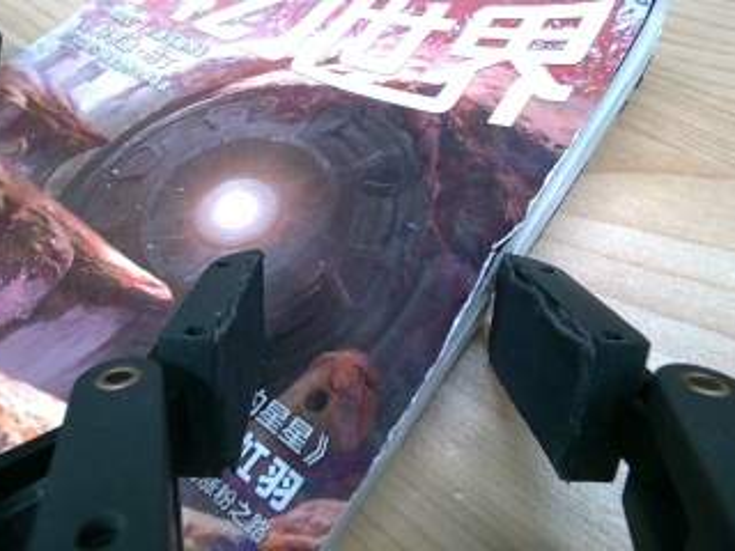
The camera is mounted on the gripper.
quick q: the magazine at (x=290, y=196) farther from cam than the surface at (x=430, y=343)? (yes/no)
Yes
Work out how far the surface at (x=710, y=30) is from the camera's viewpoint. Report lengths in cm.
15.2 cm
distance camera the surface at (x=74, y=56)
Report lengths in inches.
6.5 in
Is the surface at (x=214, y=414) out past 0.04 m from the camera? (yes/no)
Yes
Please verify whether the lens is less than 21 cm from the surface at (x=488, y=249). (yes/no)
Yes
